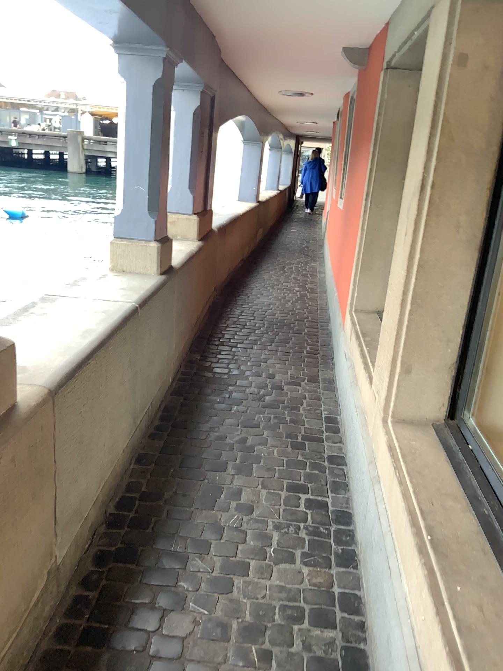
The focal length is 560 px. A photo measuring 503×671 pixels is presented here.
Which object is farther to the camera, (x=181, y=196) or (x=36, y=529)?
(x=181, y=196)

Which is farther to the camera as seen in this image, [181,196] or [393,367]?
[181,196]

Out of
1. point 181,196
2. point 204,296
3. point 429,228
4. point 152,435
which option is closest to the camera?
point 429,228

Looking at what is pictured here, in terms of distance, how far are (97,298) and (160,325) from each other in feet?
1.75

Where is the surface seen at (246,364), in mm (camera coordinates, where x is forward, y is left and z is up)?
(3793, 29, -245)

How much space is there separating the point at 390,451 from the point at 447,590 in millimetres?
637

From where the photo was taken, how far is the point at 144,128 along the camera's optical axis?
2.84 metres

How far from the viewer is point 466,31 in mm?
1652

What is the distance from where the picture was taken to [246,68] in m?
4.63

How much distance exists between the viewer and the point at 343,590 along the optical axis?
187 centimetres

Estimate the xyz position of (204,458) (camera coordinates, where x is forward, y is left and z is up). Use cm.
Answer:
(261, 21, -61)

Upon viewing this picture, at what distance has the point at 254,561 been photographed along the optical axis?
1966 mm

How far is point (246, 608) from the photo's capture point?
5.78 ft

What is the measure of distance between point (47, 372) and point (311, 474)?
54.3 inches

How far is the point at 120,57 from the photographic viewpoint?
2736 millimetres

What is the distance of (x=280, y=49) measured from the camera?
13.3 feet

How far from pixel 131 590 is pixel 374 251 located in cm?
231

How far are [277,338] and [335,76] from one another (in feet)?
7.21

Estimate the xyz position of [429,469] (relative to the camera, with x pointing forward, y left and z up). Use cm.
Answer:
(165, -53, -42)

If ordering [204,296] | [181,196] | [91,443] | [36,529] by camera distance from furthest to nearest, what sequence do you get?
[204,296] > [181,196] > [91,443] > [36,529]

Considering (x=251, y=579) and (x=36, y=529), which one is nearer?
(x=36, y=529)

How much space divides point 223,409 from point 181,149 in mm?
2025

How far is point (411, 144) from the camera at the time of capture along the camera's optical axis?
5.91 feet
